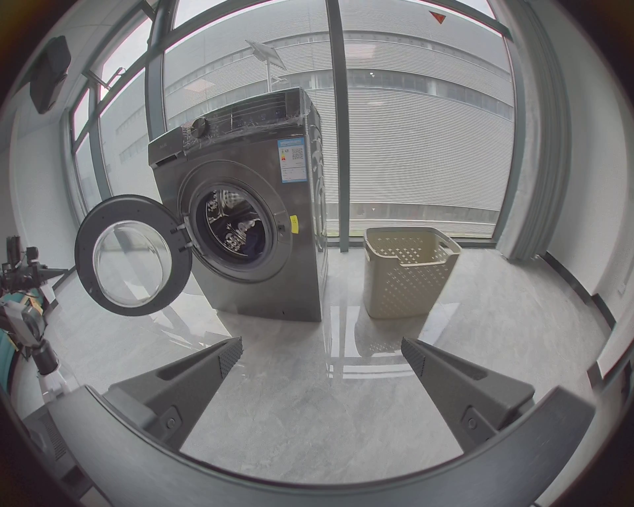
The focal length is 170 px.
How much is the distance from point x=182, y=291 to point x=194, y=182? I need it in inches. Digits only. 33.7
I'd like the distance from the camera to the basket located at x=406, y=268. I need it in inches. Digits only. 22.0
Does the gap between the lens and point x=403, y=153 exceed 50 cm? Yes.
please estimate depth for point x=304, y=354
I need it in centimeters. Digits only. 61.7
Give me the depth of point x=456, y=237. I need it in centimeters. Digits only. 123.4
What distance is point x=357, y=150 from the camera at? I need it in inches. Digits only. 37.9
